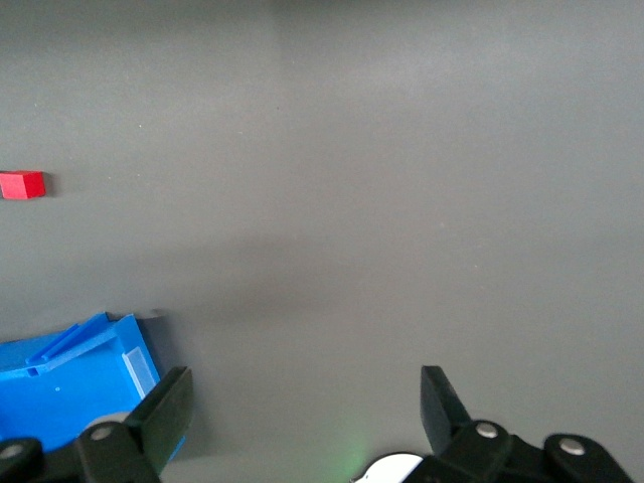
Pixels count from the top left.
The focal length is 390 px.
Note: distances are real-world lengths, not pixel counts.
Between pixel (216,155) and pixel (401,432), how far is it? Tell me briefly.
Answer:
The Euclidean distance from pixel (401,432) to pixel (216,155) measures 563 millimeters.
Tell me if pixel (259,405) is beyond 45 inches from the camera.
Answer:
Nope
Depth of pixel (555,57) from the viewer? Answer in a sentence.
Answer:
From where the picture was taken, pixel (555,57) is about 505 millimeters away.
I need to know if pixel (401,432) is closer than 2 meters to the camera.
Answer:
Yep
